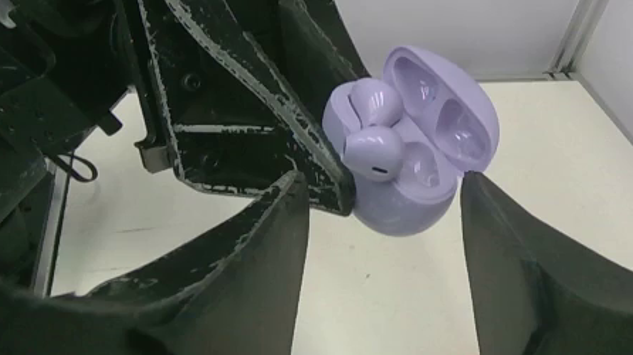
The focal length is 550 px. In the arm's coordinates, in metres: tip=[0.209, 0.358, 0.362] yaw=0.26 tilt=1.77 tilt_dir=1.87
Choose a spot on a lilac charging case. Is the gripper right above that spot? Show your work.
Lilac charging case: at (447, 128)
Spot straight below the gripper: (385, 183)
Gap right in the image ≈ 0.016 m
Gap up in the image ≈ 0.015 m
Image right, in the arm's axes = (cos(yaw), sin(yaw)) = (cos(0.26), sin(0.26)) = (0.966, 0.257)
Image up, in the arm's axes = (-sin(yaw), cos(yaw)) = (-0.257, 0.966)
Move = gap right * image right + gap up * image up = 0.016 * (0.966, 0.257) + 0.015 * (-0.257, 0.966) = (0.012, 0.019) m
New position = tip + move = (0.209, 0.358) + (0.012, 0.019) = (0.221, 0.377) m
Distance to move = sqrt(0.012^2 + 0.019^2) = 0.022 m
Lined up (within 0.02 m)? 0.022 >= 0.02, so no
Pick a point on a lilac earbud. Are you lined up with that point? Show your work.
Lilac earbud: at (375, 149)
Spot straight below the gripper: (385, 183)
Gap right in the image ≈ -0.004 m
Gap up in the image ≈ 0.003 m
Image right, in the arm's axes = (cos(yaw), sin(yaw)) = (cos(0.26), sin(0.26)) = (0.966, 0.257)
Image up, in the arm's axes = (-sin(yaw), cos(yaw)) = (-0.257, 0.966)
Move = gap right * image right + gap up * image up = -0.004 * (0.966, 0.257) + 0.003 * (-0.257, 0.966) = (-0.005, 0.002) m
New position = tip + move = (0.209, 0.358) + (-0.005, 0.002) = (0.204, 0.360) m
Distance to move = sqrt((-0.005)^2 + 0.002^2) = 0.005 m
Lined up (within 0.02 m)? 0.005 < 0.02, so yes
